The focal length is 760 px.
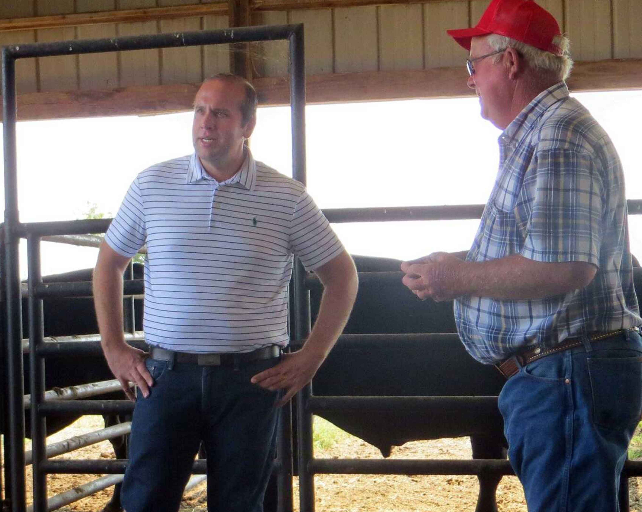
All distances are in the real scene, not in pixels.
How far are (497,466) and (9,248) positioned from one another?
1659mm

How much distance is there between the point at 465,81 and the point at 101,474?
5.20 metres

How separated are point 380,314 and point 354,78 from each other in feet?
14.6

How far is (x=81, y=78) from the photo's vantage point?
7.80 m

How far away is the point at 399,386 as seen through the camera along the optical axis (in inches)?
124

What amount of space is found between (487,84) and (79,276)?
8.75 feet

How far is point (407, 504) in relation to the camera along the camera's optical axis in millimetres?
3722

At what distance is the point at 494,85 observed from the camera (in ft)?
4.90

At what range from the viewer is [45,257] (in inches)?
411

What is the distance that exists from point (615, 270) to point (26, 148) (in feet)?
44.6

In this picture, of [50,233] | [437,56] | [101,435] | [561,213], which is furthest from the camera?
[437,56]

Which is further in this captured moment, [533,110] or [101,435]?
[101,435]

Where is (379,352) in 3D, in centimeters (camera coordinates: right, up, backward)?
(24, -40, -314)

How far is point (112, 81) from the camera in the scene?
7.78 meters

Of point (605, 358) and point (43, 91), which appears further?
point (43, 91)

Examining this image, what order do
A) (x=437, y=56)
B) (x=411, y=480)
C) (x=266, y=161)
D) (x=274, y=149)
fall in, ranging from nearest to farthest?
(x=411, y=480) → (x=437, y=56) → (x=266, y=161) → (x=274, y=149)

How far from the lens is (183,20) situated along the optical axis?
7664 mm

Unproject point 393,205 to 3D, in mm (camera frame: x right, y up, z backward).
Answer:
(213, 148, -2240)

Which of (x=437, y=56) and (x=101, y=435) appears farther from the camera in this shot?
(x=437, y=56)

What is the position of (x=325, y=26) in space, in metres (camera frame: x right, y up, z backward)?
(0.04, 2.25, -7.45)

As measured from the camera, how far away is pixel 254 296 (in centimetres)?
184

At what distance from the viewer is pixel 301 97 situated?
2.23m

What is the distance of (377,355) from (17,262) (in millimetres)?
1444
